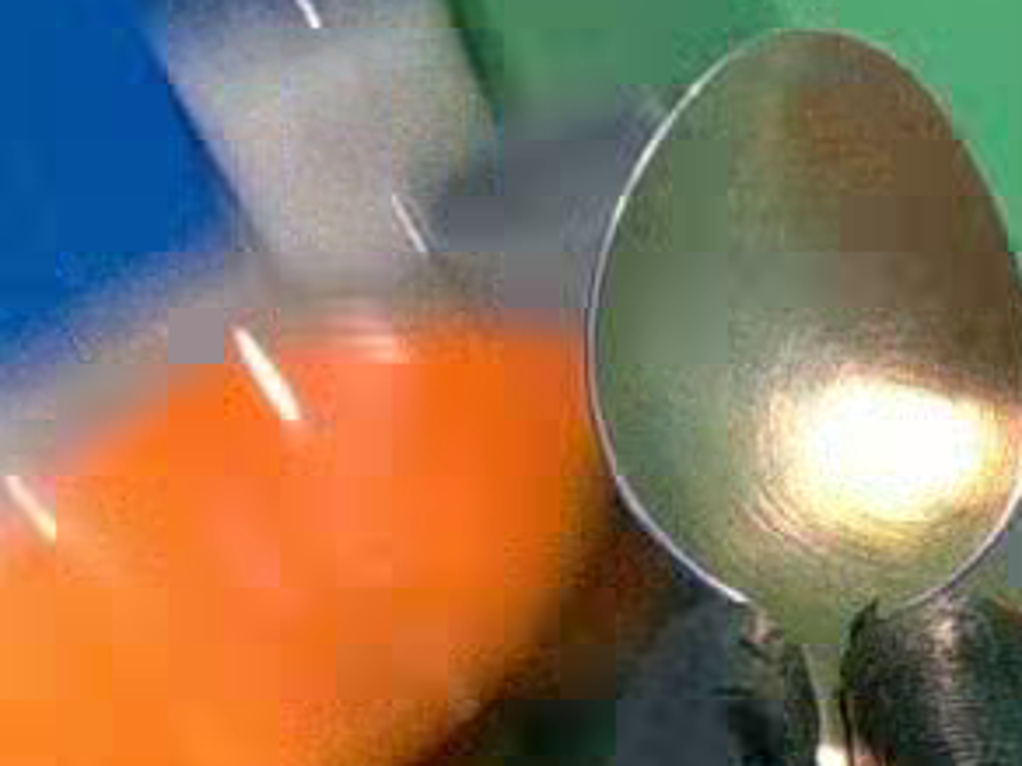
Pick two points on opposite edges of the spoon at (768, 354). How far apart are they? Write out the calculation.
Physical size ≈ 4.1 cm
Edges: (602, 438), (1006, 236)
Apparent size = √((1006 - 602)² + (438 - 236)²) = 452 px
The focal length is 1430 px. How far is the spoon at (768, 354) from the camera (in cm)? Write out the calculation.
Distance = focal length × physical size / apparent size = 1430 × 4.1 / 452 = 13.0 cm
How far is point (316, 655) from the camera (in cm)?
38.4
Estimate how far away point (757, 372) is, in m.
0.124
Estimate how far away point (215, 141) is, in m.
0.558
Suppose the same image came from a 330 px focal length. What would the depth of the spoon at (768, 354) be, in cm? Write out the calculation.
Distance = focal length × physical size / apparent size = 330 × 4.1 / 452 = 3.0 cm
